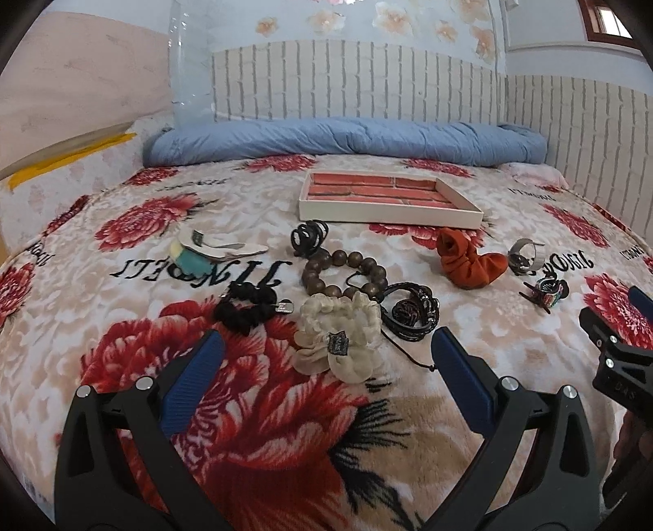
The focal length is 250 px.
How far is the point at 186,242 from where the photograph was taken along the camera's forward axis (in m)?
0.271

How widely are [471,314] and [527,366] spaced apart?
8.4 cm

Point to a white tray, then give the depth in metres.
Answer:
[388,212], 0.391 metres

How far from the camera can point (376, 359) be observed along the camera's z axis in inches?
7.07

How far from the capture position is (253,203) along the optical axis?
18.78 inches

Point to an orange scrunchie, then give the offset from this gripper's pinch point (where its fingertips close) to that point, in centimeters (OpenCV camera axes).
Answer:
[469,261], offset (16.9, -3.3, 13.1)

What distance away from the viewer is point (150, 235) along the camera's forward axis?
1.224ft

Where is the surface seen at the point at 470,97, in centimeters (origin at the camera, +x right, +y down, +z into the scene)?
(89.2, -100.8, 112.7)

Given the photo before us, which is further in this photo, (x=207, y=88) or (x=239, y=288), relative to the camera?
(x=207, y=88)

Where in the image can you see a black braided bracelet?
(412,312)

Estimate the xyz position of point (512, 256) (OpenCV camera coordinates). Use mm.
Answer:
(291, -6, 315)

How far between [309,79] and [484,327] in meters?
1.399

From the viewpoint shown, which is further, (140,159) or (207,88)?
(207,88)

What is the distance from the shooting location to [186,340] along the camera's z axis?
191 mm

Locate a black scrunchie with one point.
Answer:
(245, 306)

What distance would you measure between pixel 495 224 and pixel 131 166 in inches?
50.97

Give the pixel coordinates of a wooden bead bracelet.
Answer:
(343, 271)

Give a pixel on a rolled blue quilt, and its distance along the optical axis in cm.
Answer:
(347,141), 91.6 cm

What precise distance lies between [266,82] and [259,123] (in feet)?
1.334

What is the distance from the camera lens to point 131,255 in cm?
31.8

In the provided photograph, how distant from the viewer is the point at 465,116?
1.203m

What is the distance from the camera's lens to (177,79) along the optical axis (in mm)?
971

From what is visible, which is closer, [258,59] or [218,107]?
[258,59]
